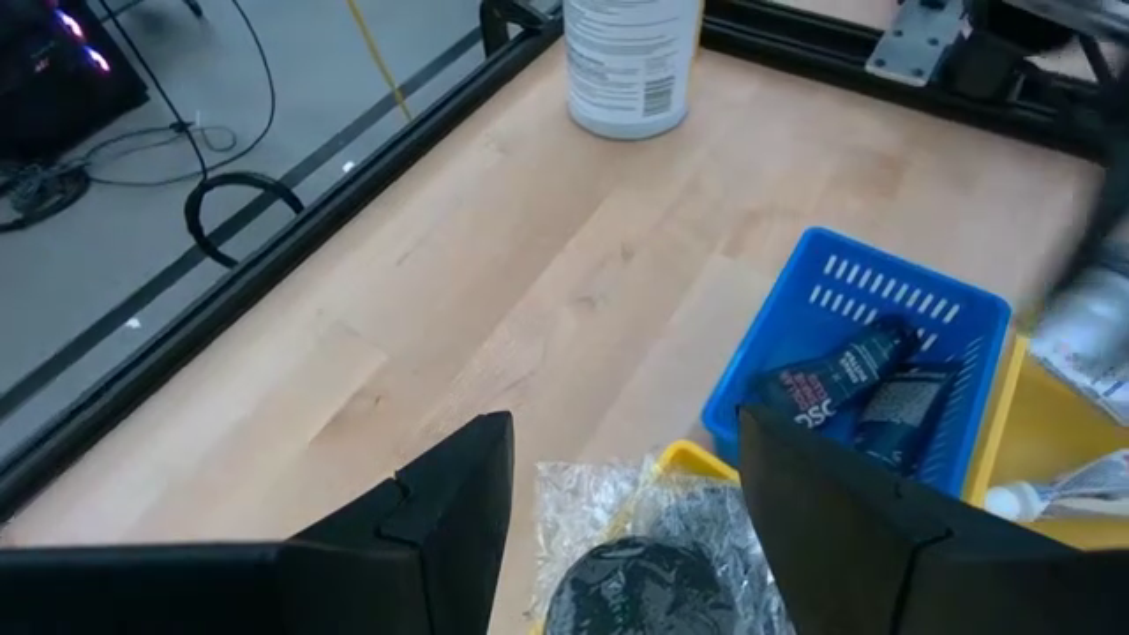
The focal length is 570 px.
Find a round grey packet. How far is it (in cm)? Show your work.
Pixel: (644, 574)
Edge pixels: (560, 585), (722, 585)
Size in the image = 722 - 560 = 162 px
Real size ~ 6.1 cm
Distance from the camera = focal length * real size / size in the image = 570 * 6.1 / 162 = 21.5 cm
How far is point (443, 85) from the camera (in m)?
1.975
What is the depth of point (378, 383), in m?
0.361
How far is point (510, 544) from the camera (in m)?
0.302
